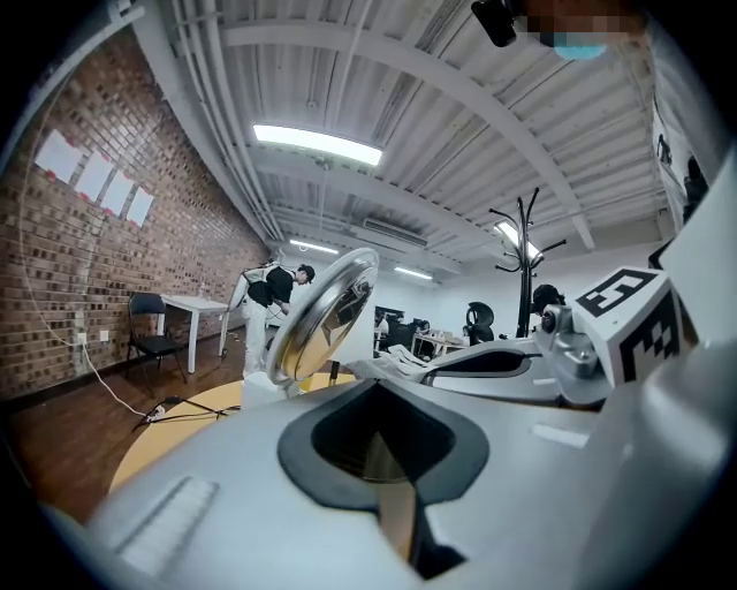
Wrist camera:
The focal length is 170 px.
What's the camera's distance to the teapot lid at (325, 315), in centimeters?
It's 9.7 cm away.
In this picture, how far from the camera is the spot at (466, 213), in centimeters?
Its depth is about 265.8 cm.
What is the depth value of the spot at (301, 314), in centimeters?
8.7 cm.
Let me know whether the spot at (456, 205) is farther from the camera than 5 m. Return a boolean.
False
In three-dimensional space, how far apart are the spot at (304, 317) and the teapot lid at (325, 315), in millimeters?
It comes to 13 mm.
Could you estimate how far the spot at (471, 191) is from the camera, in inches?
Approximately 84.6 in.
